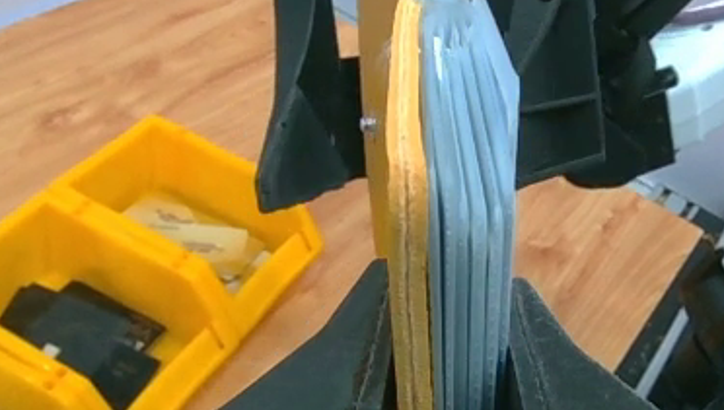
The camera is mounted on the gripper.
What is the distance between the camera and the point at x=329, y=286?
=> About 734 mm.
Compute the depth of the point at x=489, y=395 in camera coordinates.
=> About 106 mm.
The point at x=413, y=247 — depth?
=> About 100 mm.
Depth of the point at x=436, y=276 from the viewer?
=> About 101 mm.
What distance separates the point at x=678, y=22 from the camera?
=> About 423 mm.
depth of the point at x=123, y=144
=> About 710 mm.
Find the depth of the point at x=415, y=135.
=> About 104 mm.
